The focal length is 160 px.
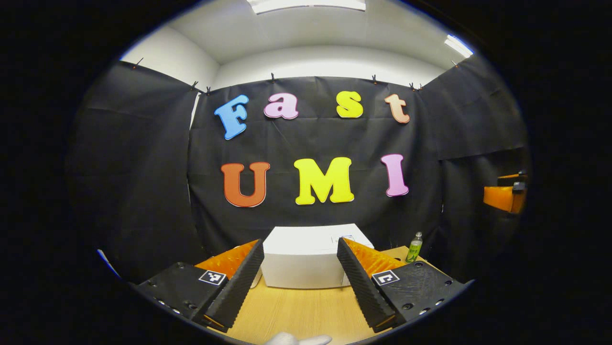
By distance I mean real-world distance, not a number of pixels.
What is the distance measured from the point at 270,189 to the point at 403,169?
879mm

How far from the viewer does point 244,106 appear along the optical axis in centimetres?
93.3

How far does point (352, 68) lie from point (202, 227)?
1.871 meters

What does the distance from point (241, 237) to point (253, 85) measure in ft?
4.058

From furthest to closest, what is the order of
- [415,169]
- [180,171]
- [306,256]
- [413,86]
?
[413,86]
[415,169]
[180,171]
[306,256]

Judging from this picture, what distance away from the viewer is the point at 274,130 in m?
0.931

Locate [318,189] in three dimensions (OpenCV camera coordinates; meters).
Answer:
(0.081, 0.102, 0.911)

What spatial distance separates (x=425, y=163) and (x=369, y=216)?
61.5cm

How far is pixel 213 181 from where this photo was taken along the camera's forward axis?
0.867 meters

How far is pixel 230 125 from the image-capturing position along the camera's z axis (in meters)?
0.914

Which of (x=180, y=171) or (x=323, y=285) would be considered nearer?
(x=323, y=285)

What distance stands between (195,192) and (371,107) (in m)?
1.416

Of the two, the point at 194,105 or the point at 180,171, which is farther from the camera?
the point at 194,105

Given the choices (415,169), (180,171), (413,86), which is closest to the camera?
(180,171)

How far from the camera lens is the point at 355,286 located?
7.6 centimetres

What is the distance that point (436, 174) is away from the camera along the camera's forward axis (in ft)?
2.719

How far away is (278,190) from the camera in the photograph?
899mm

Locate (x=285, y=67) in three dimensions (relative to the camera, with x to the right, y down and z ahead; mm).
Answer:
(-171, -1069, 1027)

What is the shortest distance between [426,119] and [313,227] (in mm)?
1249

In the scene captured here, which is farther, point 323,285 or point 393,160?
point 393,160

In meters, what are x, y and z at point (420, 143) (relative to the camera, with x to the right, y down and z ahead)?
(0.866, -0.266, 0.876)

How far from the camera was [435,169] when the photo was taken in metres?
0.831

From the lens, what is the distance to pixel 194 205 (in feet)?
2.739
